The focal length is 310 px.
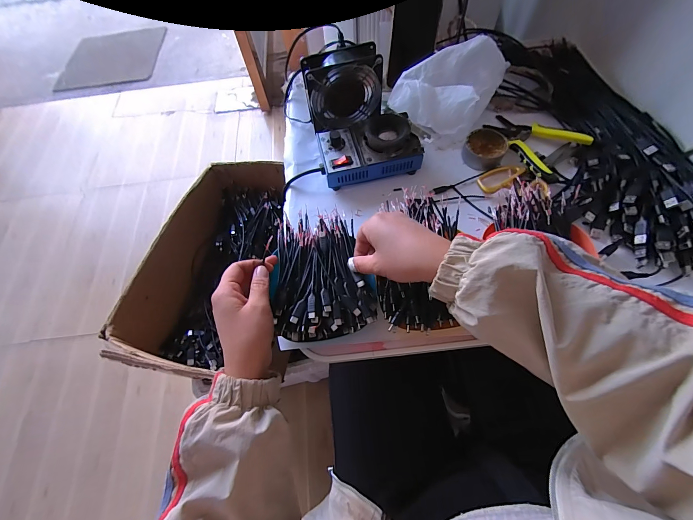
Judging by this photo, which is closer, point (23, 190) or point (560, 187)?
point (560, 187)

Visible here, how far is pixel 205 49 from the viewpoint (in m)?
1.537

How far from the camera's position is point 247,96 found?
4.509 ft

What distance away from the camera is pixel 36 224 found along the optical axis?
1173 mm

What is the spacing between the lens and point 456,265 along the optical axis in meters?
0.267

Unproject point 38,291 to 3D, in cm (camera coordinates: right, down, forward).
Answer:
(-100.4, 10.1, 102.3)

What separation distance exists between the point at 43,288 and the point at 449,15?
53.77 inches

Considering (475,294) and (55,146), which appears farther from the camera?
(55,146)

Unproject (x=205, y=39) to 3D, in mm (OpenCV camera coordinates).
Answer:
(-706, -1103, 1565)

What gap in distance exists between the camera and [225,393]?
0.949 feet

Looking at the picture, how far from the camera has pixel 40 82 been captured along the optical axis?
1.531 meters

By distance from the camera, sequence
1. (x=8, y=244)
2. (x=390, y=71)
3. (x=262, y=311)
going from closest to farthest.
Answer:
1. (x=262, y=311)
2. (x=390, y=71)
3. (x=8, y=244)

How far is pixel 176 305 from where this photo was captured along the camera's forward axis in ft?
2.268

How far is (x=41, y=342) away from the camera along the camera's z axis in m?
0.962

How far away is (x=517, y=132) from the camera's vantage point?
51.0 cm

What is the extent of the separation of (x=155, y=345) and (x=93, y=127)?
1244 millimetres

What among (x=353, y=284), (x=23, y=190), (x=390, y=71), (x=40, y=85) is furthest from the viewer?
(x=40, y=85)

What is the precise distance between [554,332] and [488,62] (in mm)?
436

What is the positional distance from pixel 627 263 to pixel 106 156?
1.669 metres

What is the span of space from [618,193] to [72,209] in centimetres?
161.2

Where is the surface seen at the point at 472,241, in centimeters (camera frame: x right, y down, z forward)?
(11.0, -1.6, 27.3)

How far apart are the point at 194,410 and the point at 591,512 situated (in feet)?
1.042

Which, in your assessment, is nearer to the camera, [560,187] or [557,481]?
[557,481]
